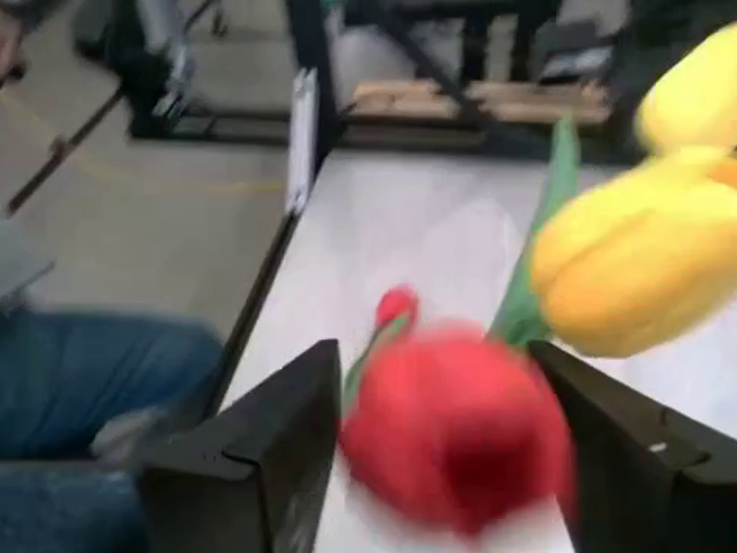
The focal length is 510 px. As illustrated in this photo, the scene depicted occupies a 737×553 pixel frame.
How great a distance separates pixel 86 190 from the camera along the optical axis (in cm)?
206.4

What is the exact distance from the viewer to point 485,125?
574 mm

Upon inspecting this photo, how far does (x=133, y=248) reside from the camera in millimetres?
1812

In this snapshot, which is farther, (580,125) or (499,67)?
(499,67)

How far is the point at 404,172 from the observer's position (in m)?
0.60

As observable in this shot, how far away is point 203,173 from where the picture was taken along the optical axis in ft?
6.81

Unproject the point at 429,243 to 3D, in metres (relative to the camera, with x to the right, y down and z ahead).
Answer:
(0.064, -0.034, 0.522)

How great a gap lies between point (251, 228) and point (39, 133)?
4.377ft

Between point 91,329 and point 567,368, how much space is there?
32.38 inches

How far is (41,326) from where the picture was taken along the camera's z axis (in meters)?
0.75

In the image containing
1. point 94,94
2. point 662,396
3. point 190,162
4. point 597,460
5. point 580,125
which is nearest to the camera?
point 597,460

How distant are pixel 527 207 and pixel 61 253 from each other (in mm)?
1807

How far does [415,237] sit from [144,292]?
138.6 centimetres

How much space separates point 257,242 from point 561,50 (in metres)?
1.56

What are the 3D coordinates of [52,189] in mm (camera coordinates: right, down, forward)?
(-1285, -355, 2090)

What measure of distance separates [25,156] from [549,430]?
2724mm

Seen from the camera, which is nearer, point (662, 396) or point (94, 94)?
point (662, 396)

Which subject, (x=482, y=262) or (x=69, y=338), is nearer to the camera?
(x=482, y=262)

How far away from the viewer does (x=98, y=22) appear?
1.877ft

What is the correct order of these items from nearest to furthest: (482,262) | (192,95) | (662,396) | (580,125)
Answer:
(662,396)
(482,262)
(580,125)
(192,95)

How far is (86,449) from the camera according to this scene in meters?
0.78

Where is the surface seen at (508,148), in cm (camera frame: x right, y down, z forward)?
(16.7, -15.1, 59.0)

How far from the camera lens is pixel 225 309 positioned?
1.59 m
